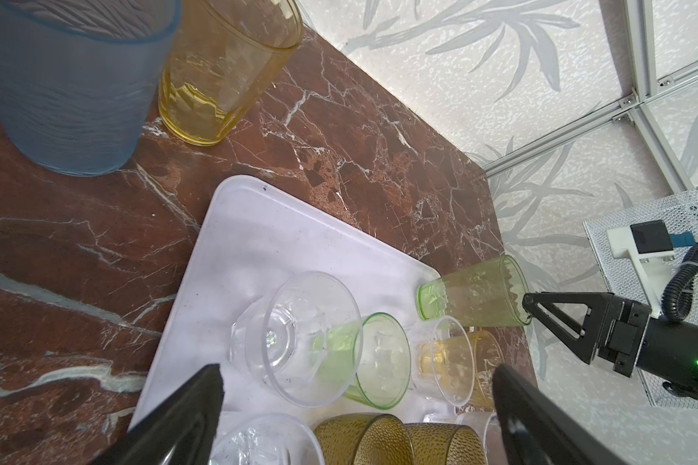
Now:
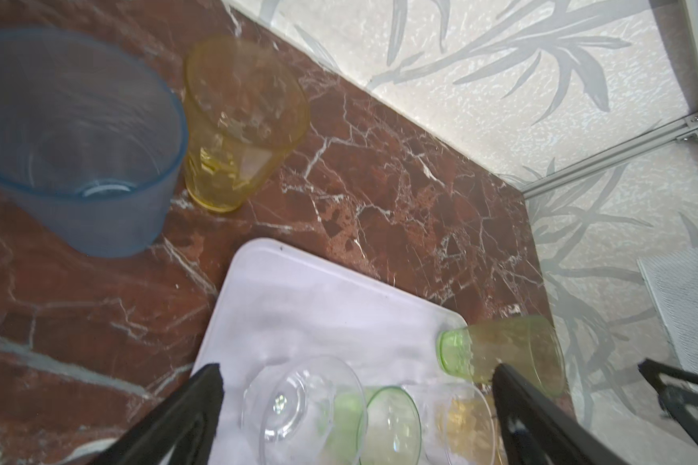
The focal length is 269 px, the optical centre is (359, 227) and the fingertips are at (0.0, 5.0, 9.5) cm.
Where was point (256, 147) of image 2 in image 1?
[255, 41]
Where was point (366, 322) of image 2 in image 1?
[351, 270]
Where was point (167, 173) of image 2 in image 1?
[159, 37]
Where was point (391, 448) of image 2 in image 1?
[380, 377]
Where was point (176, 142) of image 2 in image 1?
[169, 8]
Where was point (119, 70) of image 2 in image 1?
out of view
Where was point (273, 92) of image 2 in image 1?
out of view
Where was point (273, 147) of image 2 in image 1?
[270, 44]
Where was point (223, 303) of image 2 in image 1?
[204, 237]
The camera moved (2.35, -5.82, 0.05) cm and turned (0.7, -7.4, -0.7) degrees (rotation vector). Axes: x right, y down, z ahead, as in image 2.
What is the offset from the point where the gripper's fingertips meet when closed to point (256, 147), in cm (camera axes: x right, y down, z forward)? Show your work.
Match in image 1: (255, 41)
Lens distortion: small
Without the rotation = (255, 41) rotated by (-0.7, 7.4, 0.7) degrees = (296, 52)
Disparity in y = 52 - 147 = -95 px
Pixels from centre = 52 - 227 = -175 px
Depth = (focal length * move down - pixels from centre * move ahead) / disparity = (269 * (-5.82) - (-175) * 0.05) / (-95) = (-1565.58 - (-8.75)) / (-95) = -1556.83 / (-95) = 16.4 cm
Right of the camera ~ -6.3 cm
Down from the camera ~ -4.6 cm
From the fingertips = (right, down, depth) - fingertips = (-6.3, -4.6, 16.4) - (0.0, 5.0, 9.5) = (-6.3, -9.6, 6.9) cm
Would closing now pinch that exact spot? no
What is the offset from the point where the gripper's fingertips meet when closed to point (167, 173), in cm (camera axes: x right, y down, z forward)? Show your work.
Match in image 1: (159, 37)
Lens distortion: small
Without the rotation = (159, 37) rotated by (-0.7, 7.4, 0.7) degrees = (212, 55)
Disparity in y = 55 - 173 = -118 px
Pixels from centre = 55 - 227 = -172 px
Depth = (focal length * move down - pixels from centre * move ahead) / disparity = (269 * (-5.82) - (-172) * 0.05) / (-118) = (-1565.58 - (-8.6)) / (-118) = -1556.98 / (-118) = 13.2 cm
Right of the camera ~ -9.4 cm
Down from the camera ~ -2.5 cm
From the fingertips = (right, down, depth) - fingertips = (-9.4, -2.5, 13.2) - (0.0, 5.0, 9.5) = (-9.4, -7.5, 3.7) cm
Would closing now pinch that exact spot? no
